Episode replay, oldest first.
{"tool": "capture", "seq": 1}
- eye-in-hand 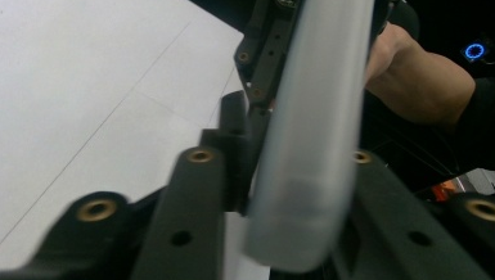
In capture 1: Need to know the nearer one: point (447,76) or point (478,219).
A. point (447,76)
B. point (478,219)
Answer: B.
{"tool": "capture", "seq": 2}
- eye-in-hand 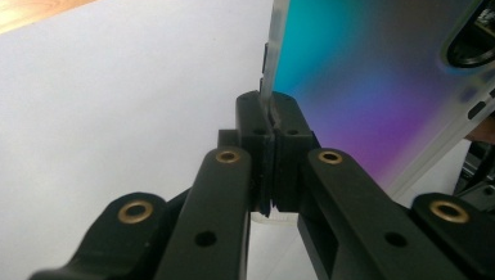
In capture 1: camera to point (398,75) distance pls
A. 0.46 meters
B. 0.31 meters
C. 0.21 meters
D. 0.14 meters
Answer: B.
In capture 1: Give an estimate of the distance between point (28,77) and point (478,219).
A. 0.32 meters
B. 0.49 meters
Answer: A.
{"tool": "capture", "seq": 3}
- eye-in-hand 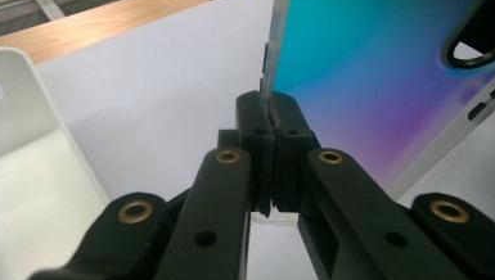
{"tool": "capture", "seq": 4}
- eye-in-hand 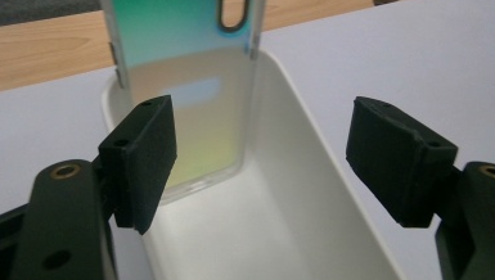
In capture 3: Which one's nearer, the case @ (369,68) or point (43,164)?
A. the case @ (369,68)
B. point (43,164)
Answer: A.
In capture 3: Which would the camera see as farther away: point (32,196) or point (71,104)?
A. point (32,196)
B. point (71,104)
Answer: B.
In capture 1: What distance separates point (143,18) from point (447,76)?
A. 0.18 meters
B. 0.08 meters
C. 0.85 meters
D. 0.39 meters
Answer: D.
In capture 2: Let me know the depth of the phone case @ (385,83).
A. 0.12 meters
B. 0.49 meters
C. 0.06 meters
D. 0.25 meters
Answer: A.
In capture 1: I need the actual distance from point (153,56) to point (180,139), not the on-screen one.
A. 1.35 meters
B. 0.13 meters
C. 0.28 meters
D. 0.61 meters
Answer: B.
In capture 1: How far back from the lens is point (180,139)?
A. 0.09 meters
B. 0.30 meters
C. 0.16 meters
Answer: B.
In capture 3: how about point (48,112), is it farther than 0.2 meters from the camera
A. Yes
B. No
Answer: A.
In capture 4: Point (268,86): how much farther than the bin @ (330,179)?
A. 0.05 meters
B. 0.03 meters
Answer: B.
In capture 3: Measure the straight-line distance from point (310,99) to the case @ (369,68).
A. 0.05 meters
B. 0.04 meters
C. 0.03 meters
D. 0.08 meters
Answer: C.
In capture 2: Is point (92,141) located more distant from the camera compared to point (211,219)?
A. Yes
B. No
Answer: A.
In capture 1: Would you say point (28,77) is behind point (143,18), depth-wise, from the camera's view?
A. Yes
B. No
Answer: B.
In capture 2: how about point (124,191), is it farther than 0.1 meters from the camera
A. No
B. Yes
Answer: B.
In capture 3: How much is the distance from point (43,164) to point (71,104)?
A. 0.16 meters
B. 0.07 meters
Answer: B.
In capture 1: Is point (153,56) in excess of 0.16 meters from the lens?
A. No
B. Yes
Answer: B.
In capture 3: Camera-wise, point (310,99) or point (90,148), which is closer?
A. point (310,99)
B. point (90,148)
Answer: A.
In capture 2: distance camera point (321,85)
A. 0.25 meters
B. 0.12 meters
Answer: B.
